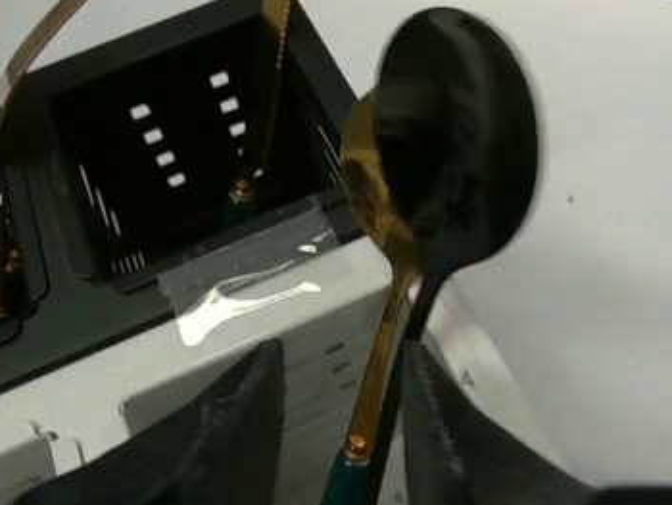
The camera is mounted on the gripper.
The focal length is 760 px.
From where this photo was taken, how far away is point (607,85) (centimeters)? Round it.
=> 37
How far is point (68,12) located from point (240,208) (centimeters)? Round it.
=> 8
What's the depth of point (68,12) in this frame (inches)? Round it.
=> 9
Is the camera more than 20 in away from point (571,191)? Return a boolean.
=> false
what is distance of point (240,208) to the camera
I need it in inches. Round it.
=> 10
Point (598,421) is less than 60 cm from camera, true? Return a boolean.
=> true
